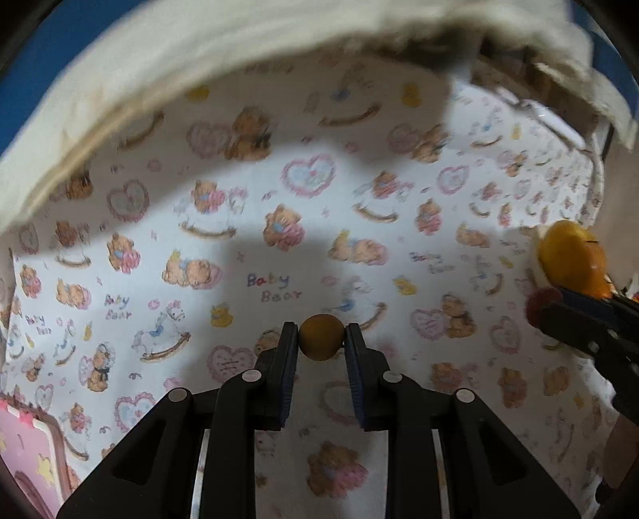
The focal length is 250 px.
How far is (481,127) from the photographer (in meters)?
0.146

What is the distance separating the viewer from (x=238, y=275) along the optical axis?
17.2cm

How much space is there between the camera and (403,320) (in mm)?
155

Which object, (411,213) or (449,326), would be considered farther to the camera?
(411,213)

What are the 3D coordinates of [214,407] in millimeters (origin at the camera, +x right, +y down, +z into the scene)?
(-35, 48, 68)

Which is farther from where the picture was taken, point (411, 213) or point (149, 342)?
point (411, 213)

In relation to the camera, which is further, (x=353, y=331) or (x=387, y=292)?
(x=387, y=292)

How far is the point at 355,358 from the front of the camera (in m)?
0.091

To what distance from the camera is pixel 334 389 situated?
0.124 metres

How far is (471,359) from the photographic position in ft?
0.441

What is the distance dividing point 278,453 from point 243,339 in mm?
72

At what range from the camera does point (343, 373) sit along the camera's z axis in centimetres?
13.0

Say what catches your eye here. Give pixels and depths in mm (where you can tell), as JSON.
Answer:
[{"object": "teddy-bear patterned cloth", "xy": [279, 223], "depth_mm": 178}, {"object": "apple", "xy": [571, 260]}, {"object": "small round yellow-brown fruit", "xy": [321, 337], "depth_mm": 113}]

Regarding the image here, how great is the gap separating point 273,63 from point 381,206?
0.135 metres

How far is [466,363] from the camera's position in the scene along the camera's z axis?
13.3 cm

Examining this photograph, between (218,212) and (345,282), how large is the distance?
0.103 meters

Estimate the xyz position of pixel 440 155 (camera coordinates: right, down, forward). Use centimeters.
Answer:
(9.9, -9.0, 16.7)

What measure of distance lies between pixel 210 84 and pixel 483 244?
27.2 cm
